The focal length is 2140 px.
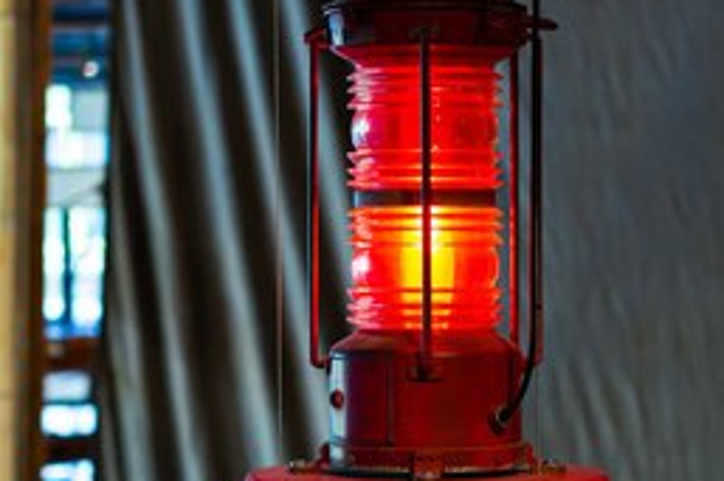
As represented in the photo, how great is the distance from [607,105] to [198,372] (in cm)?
56

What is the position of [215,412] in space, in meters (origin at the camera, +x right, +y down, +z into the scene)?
(-0.17, 0.20, 2.48)

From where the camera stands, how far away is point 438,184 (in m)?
1.17

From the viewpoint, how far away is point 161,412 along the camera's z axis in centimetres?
249

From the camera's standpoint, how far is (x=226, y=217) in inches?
98.1

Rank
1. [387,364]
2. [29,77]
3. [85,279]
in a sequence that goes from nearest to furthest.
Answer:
[387,364]
[29,77]
[85,279]

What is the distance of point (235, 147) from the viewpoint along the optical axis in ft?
8.18

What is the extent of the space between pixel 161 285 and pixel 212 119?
203 mm

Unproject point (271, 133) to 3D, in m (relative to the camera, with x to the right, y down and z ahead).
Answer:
(-0.10, -0.12, 2.49)

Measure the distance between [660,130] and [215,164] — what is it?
0.51m

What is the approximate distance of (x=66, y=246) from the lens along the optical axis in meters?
13.1

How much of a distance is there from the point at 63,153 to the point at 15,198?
1359cm

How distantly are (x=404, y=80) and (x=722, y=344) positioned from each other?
1.36m

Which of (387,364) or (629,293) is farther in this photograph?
(629,293)

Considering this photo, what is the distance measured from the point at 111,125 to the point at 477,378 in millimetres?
1455

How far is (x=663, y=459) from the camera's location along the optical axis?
96.8 inches

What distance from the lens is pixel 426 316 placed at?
112 cm

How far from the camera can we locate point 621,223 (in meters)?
2.46

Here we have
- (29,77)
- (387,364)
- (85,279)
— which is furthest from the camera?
(85,279)

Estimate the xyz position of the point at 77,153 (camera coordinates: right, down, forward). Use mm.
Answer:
(-2102, -646, 15769)

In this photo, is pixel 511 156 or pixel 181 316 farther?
pixel 181 316

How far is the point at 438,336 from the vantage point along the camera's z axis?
114cm
